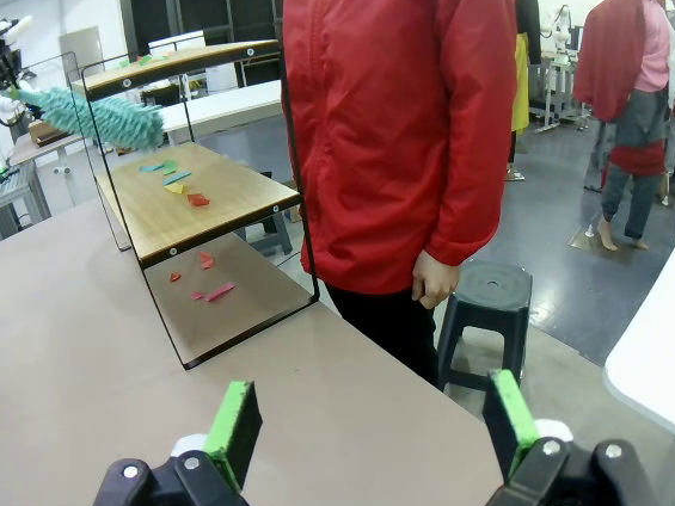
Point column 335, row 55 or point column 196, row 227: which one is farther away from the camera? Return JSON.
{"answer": "point column 335, row 55"}
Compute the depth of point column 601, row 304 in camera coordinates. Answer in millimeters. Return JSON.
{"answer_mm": 1718}
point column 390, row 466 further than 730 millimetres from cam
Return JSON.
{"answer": false}
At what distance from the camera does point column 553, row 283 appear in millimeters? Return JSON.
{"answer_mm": 1891}
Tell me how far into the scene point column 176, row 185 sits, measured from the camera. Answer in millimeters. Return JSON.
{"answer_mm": 587}
